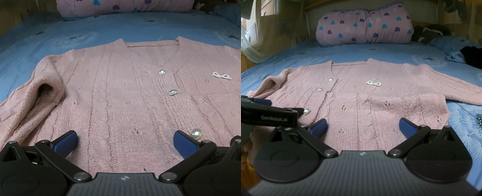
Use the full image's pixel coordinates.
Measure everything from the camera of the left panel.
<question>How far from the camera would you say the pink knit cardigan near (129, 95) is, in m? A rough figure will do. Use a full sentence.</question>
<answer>The range from the camera to the pink knit cardigan near (129, 95) is 0.20m.</answer>
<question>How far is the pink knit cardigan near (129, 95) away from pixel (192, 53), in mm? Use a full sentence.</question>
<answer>The direct distance between the pink knit cardigan near (129, 95) and pixel (192, 53) works out to 196mm.</answer>
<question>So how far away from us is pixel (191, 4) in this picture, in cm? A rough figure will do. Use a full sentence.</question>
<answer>The estimated depth of pixel (191, 4) from the camera is 70cm.</answer>
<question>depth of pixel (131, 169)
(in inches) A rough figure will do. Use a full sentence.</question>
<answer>Along the camera's viewing axis, pixel (131, 169) is 4in out.</answer>
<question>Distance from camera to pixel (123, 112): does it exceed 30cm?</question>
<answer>no</answer>
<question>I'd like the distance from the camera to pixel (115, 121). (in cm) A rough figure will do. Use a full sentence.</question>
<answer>Pixel (115, 121) appears at a camera distance of 16cm.</answer>
